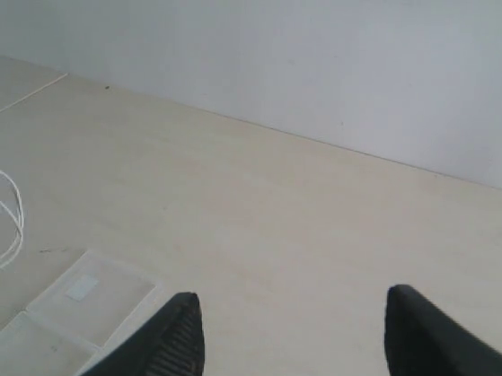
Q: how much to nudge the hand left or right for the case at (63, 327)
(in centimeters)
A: Left 23.5 cm.
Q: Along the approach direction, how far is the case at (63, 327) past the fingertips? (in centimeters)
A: 29.9 cm.
